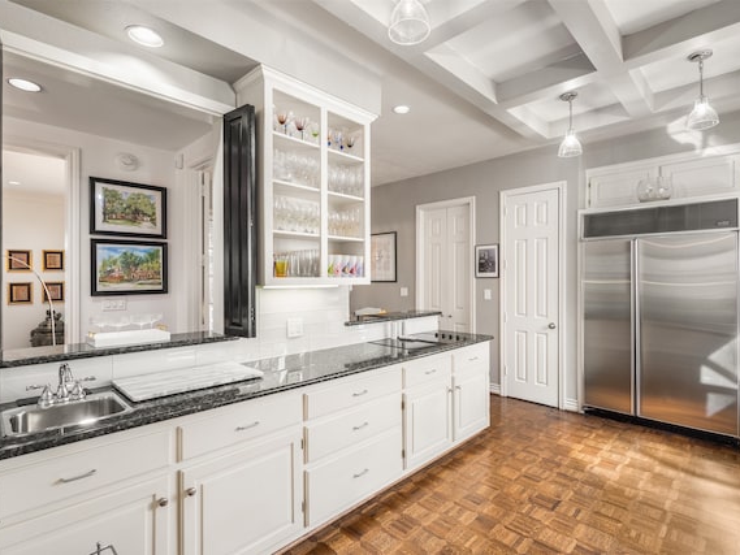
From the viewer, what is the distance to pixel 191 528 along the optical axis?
5.19 feet

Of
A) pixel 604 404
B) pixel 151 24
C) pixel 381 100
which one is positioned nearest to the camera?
pixel 151 24

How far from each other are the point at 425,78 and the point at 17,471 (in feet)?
9.42

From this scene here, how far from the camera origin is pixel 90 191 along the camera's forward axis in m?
3.09

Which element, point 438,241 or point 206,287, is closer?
point 206,287

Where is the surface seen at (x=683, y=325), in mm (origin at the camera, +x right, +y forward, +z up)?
(2589, 3224, -396)

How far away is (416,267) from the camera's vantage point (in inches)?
207

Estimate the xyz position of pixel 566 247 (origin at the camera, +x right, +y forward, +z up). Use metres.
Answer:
(1.97, 3.95, 0.30)

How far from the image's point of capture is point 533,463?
112 inches

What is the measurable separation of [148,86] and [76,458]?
1689 mm

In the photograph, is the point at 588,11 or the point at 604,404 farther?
the point at 604,404

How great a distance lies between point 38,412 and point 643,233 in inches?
165

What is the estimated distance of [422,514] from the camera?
226cm

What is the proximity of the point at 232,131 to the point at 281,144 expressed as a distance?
0.93 ft

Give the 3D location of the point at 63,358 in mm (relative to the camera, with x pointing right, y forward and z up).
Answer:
(-1302, 1728, -342)

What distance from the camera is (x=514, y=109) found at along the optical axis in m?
3.27

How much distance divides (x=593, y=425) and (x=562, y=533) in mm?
1786

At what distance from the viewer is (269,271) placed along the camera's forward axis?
7.26ft

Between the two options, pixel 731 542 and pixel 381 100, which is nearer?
pixel 731 542

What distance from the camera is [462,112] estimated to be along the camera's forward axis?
10.8 feet

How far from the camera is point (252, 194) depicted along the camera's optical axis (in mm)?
2140

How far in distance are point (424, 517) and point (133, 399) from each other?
5.36 feet

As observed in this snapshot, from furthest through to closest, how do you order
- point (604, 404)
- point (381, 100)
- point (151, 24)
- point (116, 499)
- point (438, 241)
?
point (438, 241)
point (604, 404)
point (381, 100)
point (151, 24)
point (116, 499)
